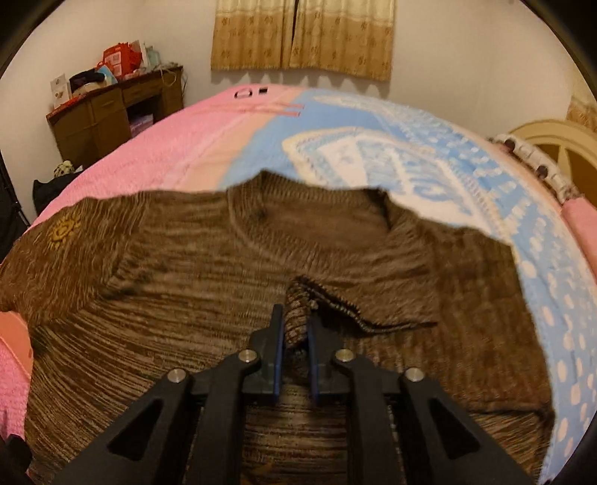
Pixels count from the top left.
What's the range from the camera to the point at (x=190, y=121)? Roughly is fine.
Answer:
I'd say 42 cm.
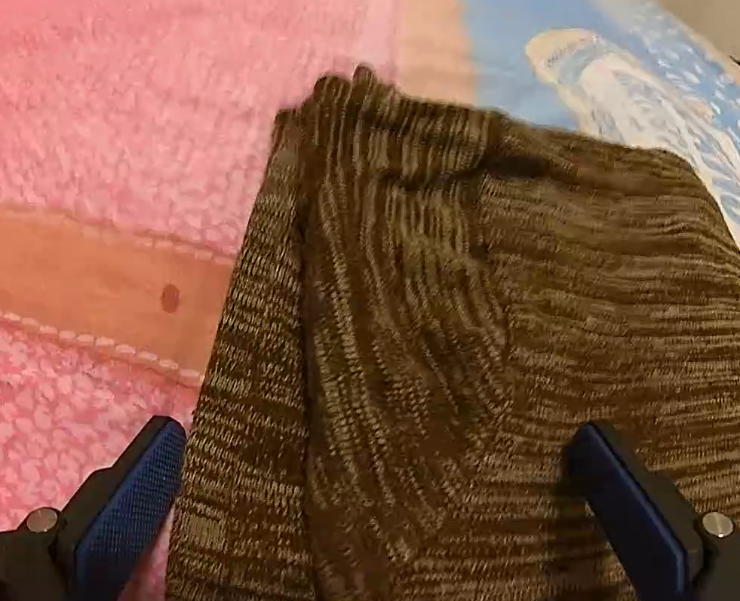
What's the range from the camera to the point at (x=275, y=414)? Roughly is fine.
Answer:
I'd say 10 cm.
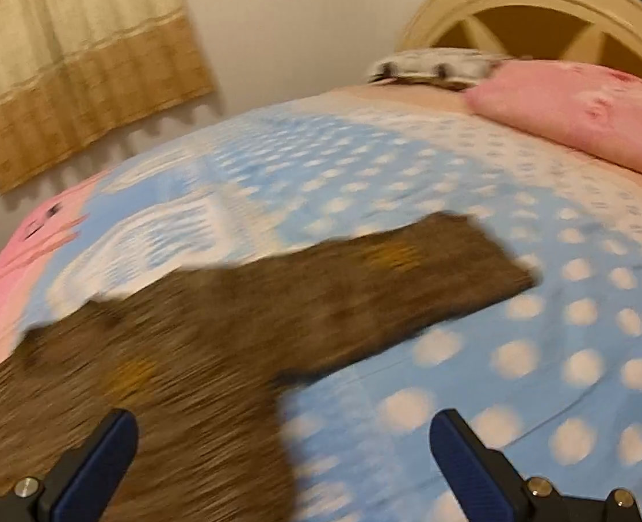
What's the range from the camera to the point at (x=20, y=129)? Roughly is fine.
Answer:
I'd say 131 cm.
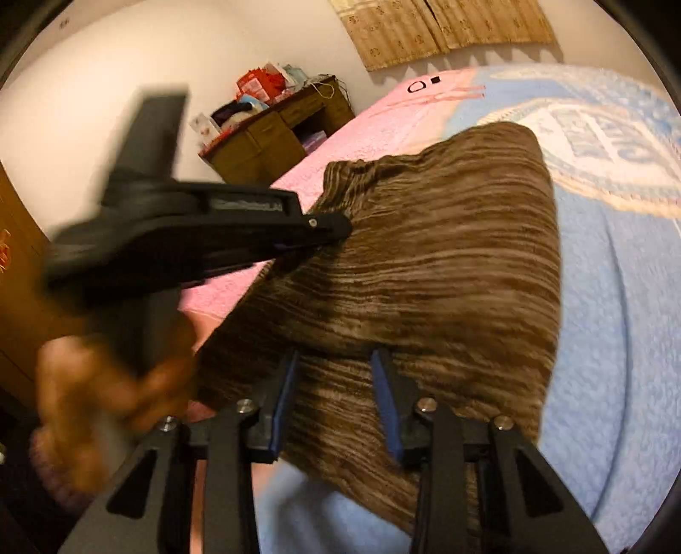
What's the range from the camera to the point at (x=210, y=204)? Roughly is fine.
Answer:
I'd say 9 cm.
